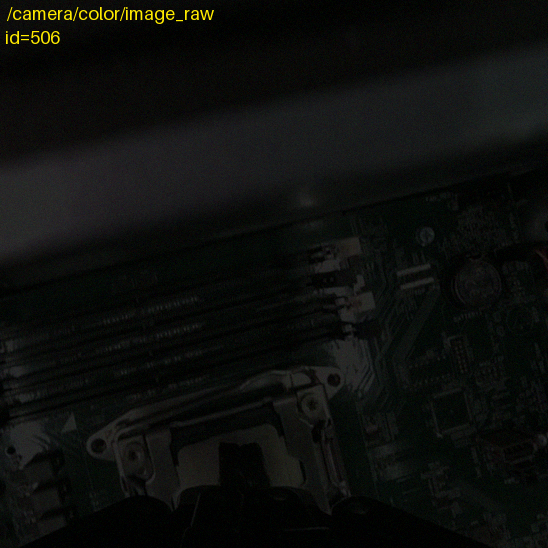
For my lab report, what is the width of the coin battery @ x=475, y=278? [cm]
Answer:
About 2.3 cm.
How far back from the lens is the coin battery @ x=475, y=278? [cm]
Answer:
About 18.0 cm.
